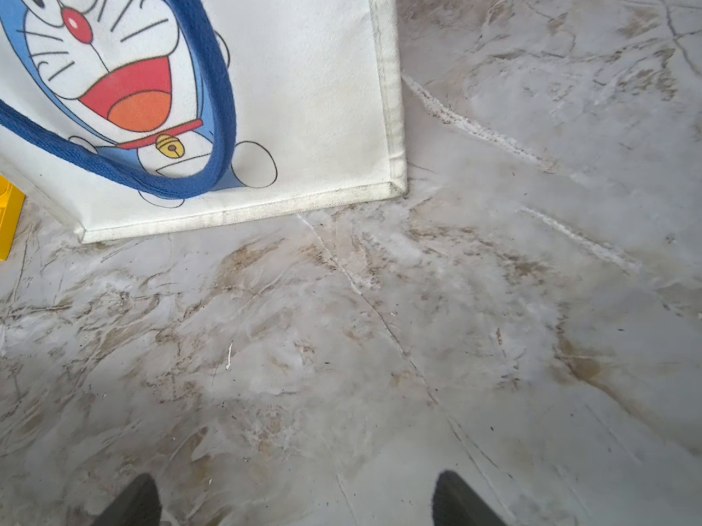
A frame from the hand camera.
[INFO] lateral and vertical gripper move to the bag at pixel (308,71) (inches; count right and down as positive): 0.2, -3.7
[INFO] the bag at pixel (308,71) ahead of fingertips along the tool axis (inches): 6.7
